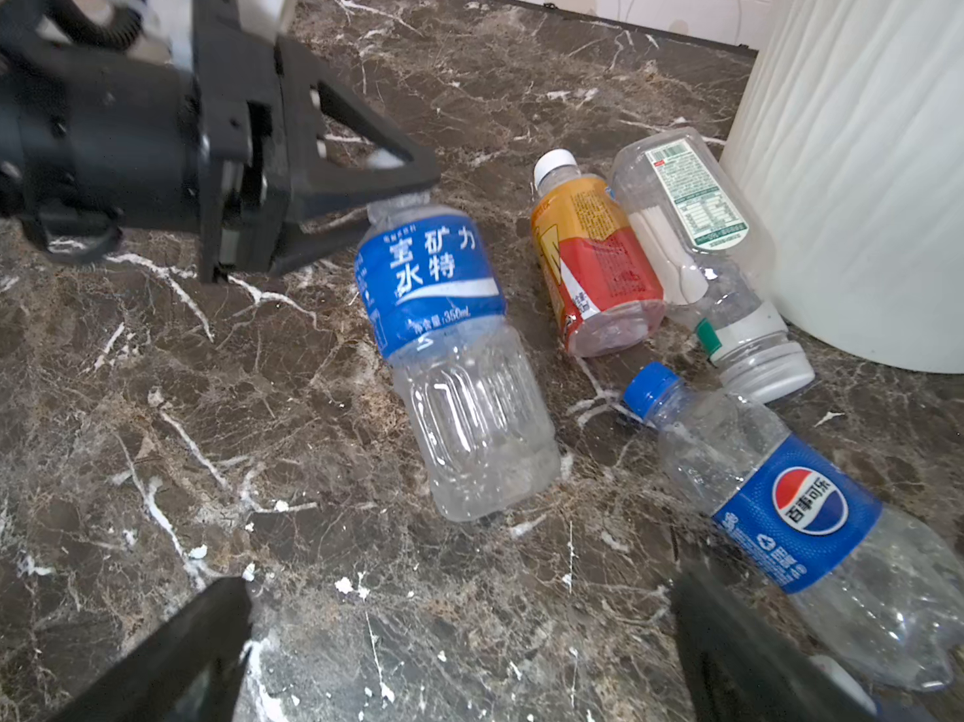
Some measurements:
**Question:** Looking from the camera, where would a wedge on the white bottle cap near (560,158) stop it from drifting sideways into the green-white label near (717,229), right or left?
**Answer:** right

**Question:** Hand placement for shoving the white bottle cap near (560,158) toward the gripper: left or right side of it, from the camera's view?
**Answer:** right

